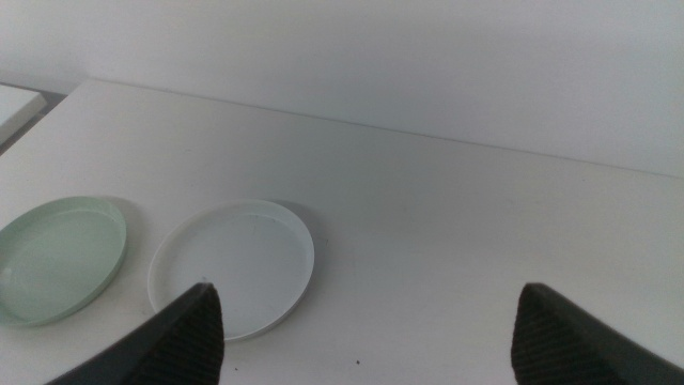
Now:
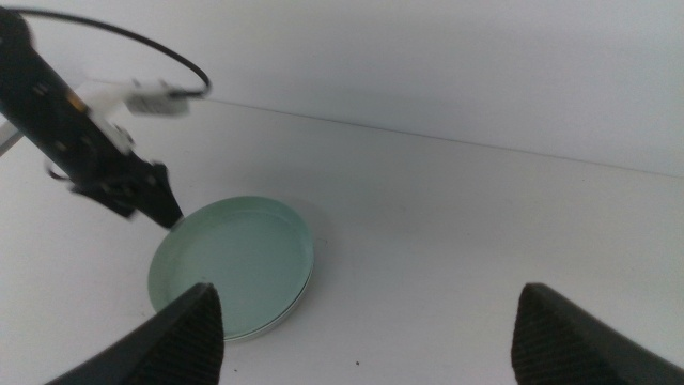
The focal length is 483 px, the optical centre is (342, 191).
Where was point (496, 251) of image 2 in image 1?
[496, 251]
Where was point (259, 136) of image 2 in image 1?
[259, 135]
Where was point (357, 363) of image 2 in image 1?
[358, 362]
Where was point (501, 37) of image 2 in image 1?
[502, 37]
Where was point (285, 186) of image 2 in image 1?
[286, 186]
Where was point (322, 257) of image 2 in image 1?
[322, 256]
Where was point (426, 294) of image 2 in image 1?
[427, 294]
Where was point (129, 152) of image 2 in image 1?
moved
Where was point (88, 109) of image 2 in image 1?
moved
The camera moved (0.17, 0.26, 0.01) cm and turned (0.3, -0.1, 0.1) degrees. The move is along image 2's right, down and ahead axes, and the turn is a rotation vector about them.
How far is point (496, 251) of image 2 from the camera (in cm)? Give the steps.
Match in image 1: (496, 251)
Lens distortion: small
Without the rotation = (496, 251) rotated by (-0.3, 0.1, -0.1) degrees = (497, 253)
Parallax in y = 253 - 251 = 2 px, too small to triangulate
Estimated depth ≈ 56.1 cm
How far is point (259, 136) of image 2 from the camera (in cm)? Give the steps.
Match in image 1: (259, 135)
Lens distortion: small
Without the rotation = (259, 135) rotated by (-0.3, 0.1, -0.1) degrees = (260, 138)
Parallax in y = 138 - 136 = 2 px, too small to triangulate
Estimated depth ≈ 71.5 cm
